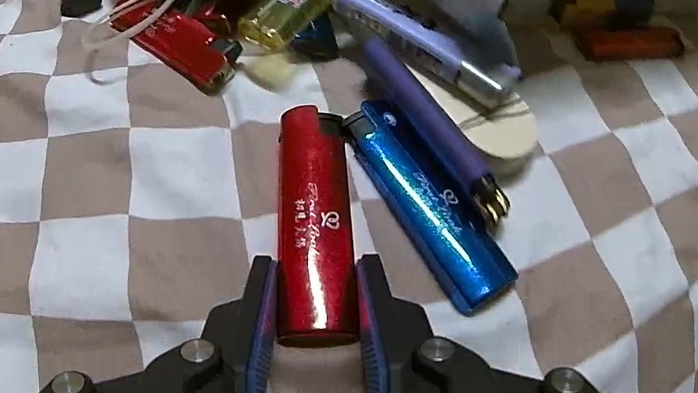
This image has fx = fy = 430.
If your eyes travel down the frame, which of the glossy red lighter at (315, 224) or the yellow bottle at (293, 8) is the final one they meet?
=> the glossy red lighter
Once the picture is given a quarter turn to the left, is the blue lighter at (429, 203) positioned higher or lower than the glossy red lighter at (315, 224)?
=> higher
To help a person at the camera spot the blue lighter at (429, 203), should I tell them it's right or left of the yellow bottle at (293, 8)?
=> right
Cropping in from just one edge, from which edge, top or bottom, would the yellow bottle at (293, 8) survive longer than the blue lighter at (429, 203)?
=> bottom
